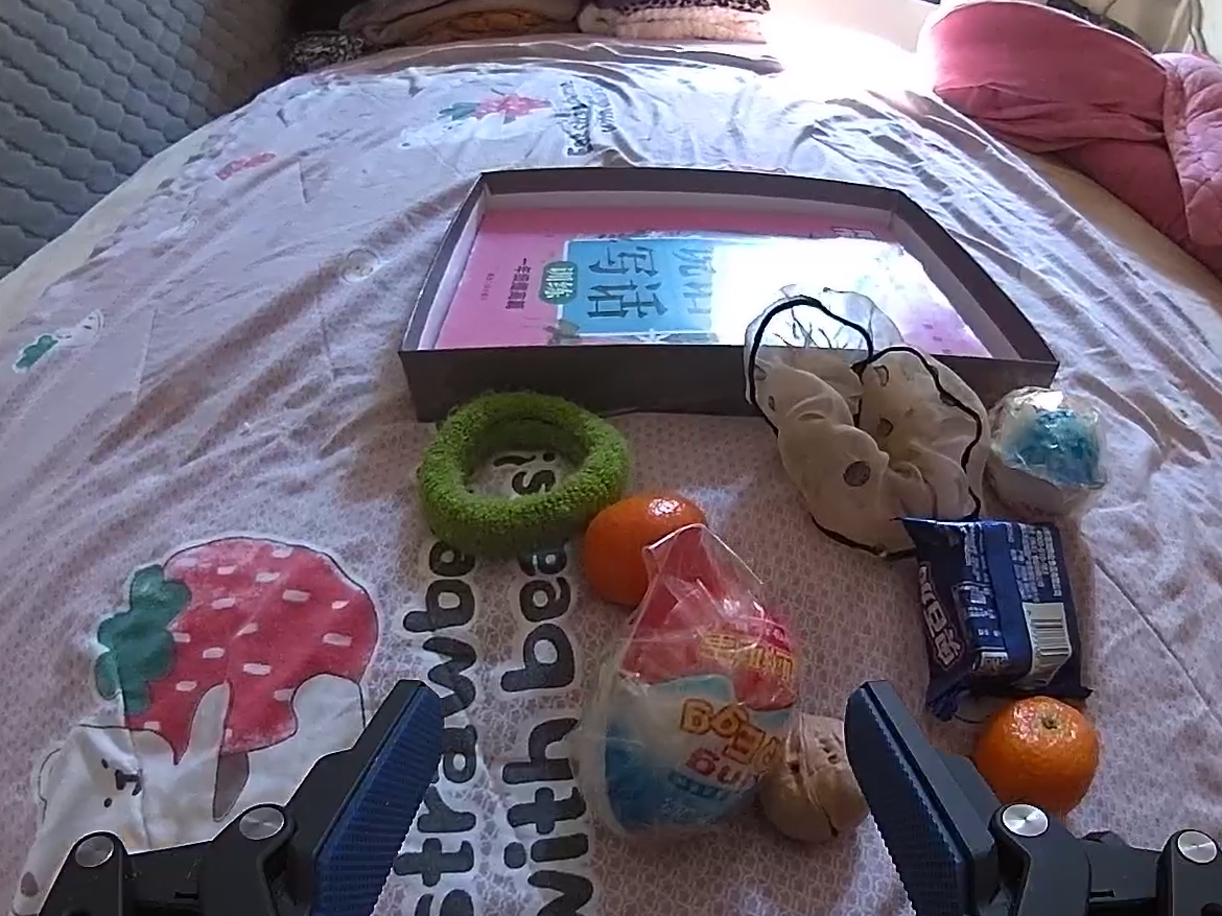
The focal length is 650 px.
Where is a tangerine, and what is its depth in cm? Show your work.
Pixel: (610, 554)
Edge pixels: (593, 589), (670, 494)
Size in pixels = √((670 − 593)² + (589 − 494)²) = 122 px
True size ≈ 3.7 cm
Depth = focal length × true size / size in pixels = 650 × 3.7 / 122 = 19.7 cm
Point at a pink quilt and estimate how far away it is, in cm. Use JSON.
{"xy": [1023, 83], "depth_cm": 64.1}
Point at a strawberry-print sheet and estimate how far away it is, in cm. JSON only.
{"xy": [151, 568], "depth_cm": 19.0}
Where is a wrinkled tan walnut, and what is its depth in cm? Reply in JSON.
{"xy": [807, 795], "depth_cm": 14.8}
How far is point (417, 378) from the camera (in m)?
0.246
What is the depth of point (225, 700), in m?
0.165
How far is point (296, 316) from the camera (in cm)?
30.1
